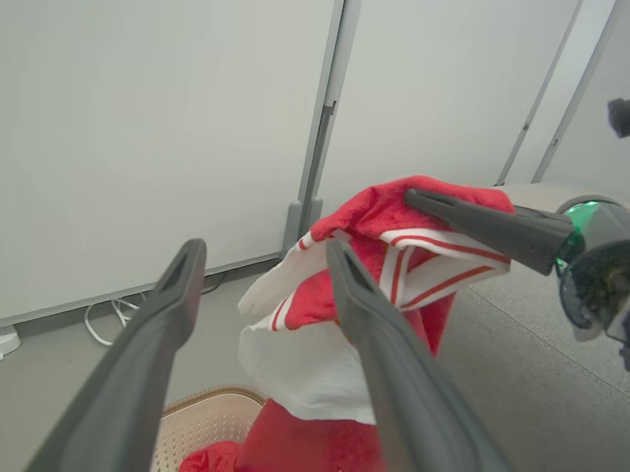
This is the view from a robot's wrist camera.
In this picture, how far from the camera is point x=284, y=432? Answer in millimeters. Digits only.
290
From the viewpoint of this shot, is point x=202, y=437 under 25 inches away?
yes
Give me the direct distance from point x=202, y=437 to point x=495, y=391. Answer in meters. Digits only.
0.404
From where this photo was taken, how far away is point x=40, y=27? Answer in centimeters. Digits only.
38.5
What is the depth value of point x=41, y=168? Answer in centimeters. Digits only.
46.5
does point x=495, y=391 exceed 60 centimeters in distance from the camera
no
